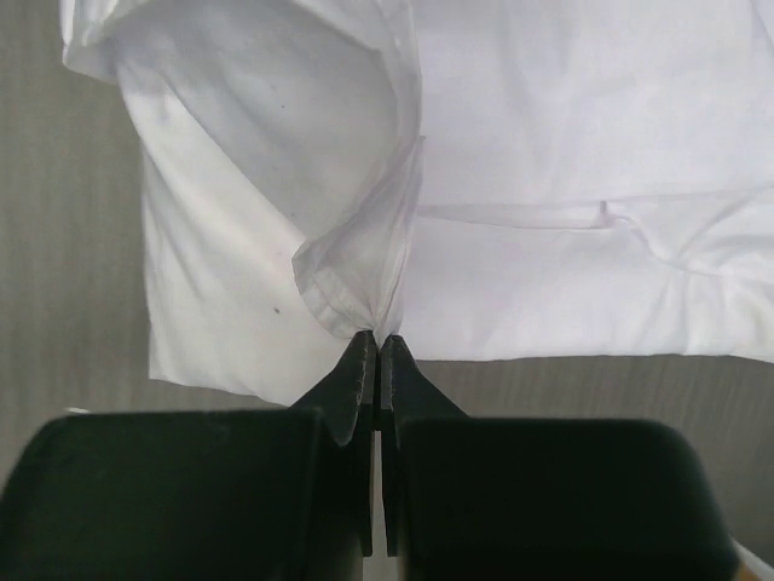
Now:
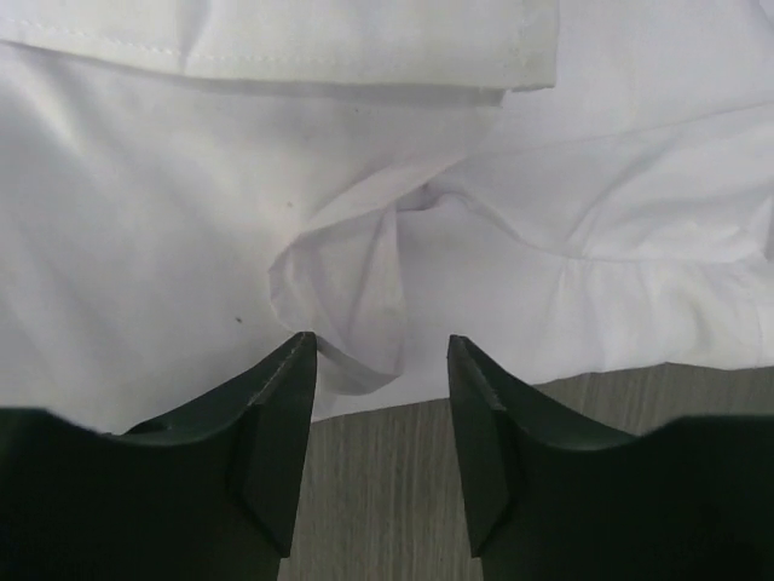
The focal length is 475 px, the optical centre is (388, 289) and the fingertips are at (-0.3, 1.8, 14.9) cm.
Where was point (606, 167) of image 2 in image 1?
[707, 210]
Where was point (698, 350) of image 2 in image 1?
[755, 346]
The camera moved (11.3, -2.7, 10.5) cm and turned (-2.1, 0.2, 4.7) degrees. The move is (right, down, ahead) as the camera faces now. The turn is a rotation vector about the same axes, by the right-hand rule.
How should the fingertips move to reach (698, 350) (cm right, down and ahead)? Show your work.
Same point in image 1: (755, 346)
Lens distortion: small
With the camera's turn undone = (755, 346) rotated by (2.1, -0.2, -4.7) degrees = (754, 298)
Parallax in x = 754 - 698 = 56 px
Pixels from centre = 754 - 388 = 366 px
Depth = (focal length * move right - pixels from centre * move ahead) / parallax = (475 * 11.3 - 366 * 10.5) / 56 = (5367.5 - 3843) / 56 = 1524.5 / 56 = 27.2 cm
Right of the camera: about 17.9 cm
Down from the camera: about 3.5 cm
From the fingertips = (right, down, depth) - fingertips = (17.9, 3.5, 27.2) - (-0.3, 1.8, 14.9) = (18.2, 1.7, 12.3) cm
Would closing now pinch that exact spot? no
